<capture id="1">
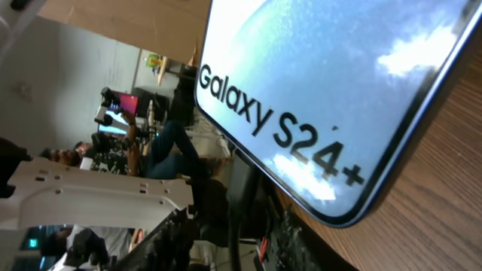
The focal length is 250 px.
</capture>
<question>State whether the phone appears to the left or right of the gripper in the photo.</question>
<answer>right</answer>
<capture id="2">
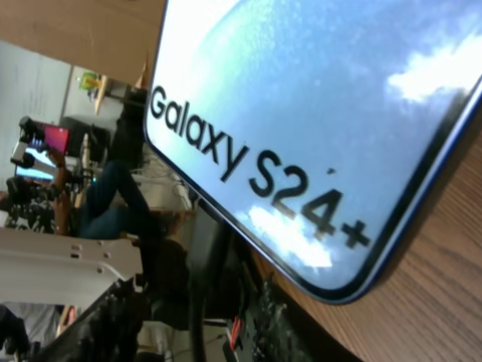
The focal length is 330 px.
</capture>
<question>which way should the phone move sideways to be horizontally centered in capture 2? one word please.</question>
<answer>left</answer>
